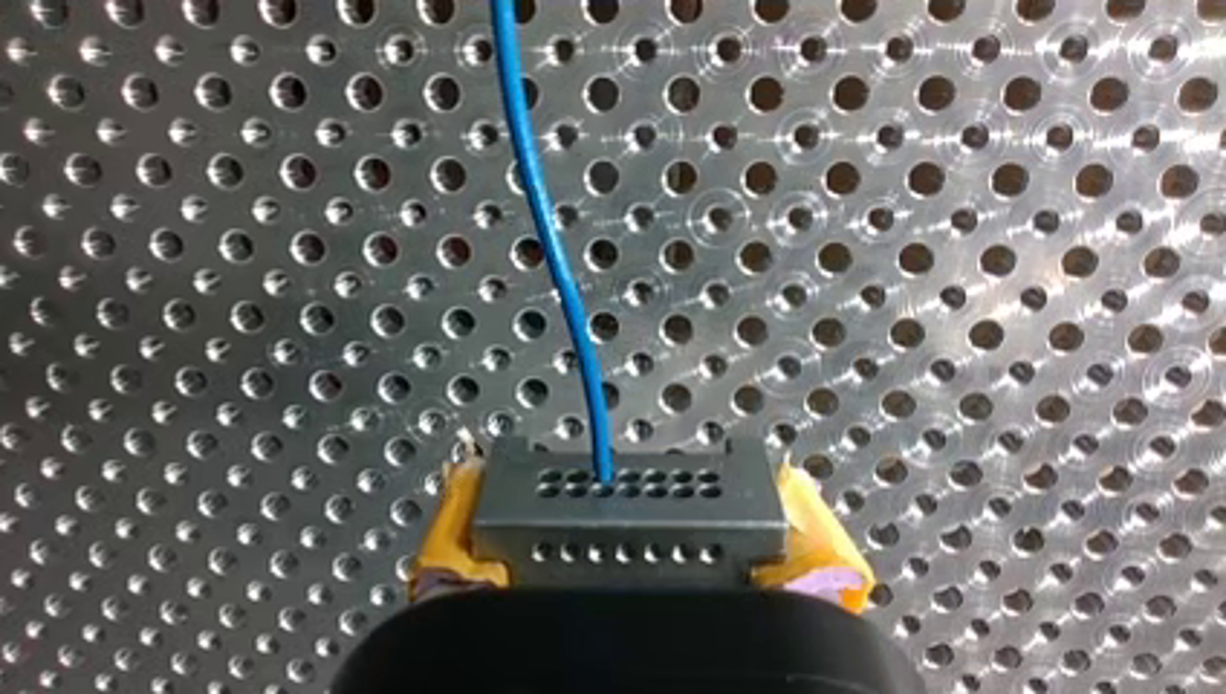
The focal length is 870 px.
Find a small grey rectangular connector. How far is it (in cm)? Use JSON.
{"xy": [678, 527], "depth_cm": 11.2}
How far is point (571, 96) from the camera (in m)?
0.22
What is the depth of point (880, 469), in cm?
25.0
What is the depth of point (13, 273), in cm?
24.9
